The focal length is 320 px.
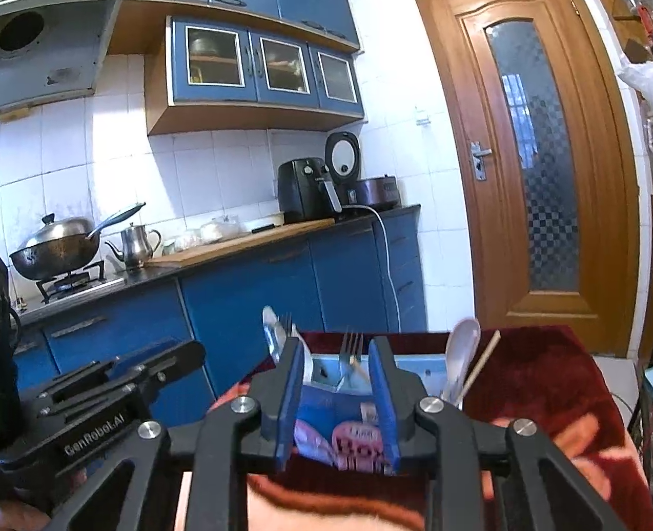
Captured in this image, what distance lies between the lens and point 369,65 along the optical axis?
151.2cm

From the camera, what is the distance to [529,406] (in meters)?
0.301

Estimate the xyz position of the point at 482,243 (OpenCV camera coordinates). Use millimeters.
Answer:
(743, -103, 1369)

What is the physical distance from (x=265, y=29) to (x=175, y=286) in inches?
46.53

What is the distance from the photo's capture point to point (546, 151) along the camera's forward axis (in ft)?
3.450

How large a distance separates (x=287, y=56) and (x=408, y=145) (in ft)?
2.492

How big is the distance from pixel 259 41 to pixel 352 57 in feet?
2.216

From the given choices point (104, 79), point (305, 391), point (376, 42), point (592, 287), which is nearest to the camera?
point (305, 391)

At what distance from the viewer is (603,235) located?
95.7 centimetres

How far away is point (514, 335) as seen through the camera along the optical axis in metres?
0.476

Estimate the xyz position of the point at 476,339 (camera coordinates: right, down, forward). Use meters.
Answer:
(0.129, 0.064, 0.244)

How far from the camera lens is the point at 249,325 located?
2.915ft

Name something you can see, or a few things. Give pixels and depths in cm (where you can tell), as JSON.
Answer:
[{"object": "box", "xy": [333, 402], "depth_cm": 27.0}, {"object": "fork", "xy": [350, 346]}, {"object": "chopstick", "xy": [482, 359]}]

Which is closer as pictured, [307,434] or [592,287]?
[307,434]

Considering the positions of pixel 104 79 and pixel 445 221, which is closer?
pixel 104 79

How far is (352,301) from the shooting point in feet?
4.019

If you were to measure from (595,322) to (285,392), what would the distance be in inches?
62.41

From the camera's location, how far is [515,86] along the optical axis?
1.047 meters
